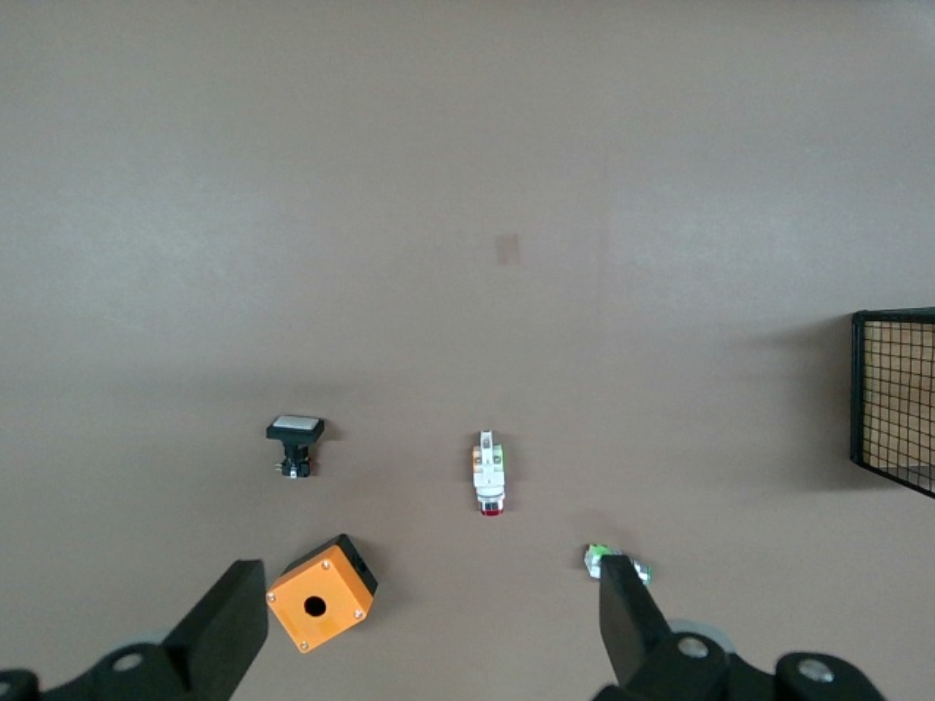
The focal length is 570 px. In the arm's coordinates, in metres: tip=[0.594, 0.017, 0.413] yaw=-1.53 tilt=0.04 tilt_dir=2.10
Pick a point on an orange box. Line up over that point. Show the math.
Orange box: at (323, 595)
Where the gripper would land: (477, 373)
Offset right in the image ≈ -0.149 m
Offset up in the image ≈ -0.204 m
Image right, in the arm's axes = (cos(yaw), sin(yaw)) = (cos(-1.53), sin(-1.53)) = (0.041, -0.999)
Image up, in the arm's axes = (-sin(yaw), cos(yaw)) = (0.999, 0.041)
Move = offset right × image right + offset up × image up = -0.149 × (0.041, -0.999) + (-0.204) × (0.999, 0.041) = (-0.210, 0.140) m
New position = tip + move = (0.594, 0.017) + (-0.210, 0.140) = (0.384, 0.157) m
Distance to move = √((-0.210)² + 0.140²) = 0.252 m
Already lined up (within 0.02 m)? 0.252 ≥ 0.02, so no
